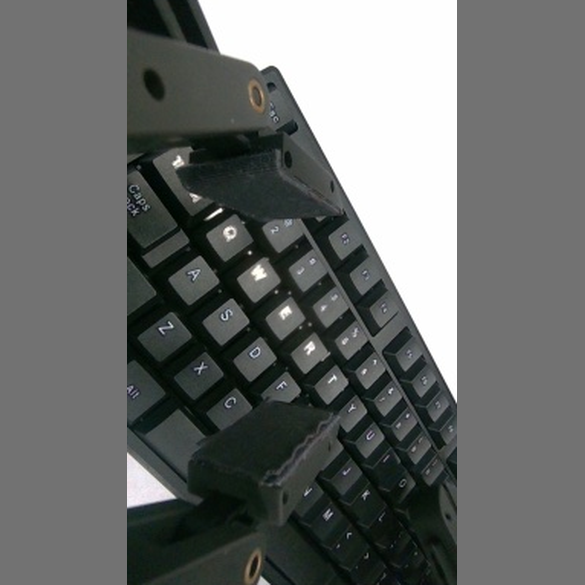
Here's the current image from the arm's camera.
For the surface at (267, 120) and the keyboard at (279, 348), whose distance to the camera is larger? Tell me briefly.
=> The keyboard at (279, 348) is the more distant one.
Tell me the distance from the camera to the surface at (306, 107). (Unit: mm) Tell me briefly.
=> 149 mm or so.
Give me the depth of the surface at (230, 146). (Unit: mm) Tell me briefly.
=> Looks like 73 mm.
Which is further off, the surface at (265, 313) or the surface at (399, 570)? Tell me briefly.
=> The surface at (399, 570), it's more distant.
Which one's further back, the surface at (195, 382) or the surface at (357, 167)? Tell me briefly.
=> The surface at (357, 167) is deeper.
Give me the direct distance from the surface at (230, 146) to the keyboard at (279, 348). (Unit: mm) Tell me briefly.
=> That's roughly 83 mm.
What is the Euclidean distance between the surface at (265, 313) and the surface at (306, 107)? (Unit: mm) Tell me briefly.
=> Around 95 mm.
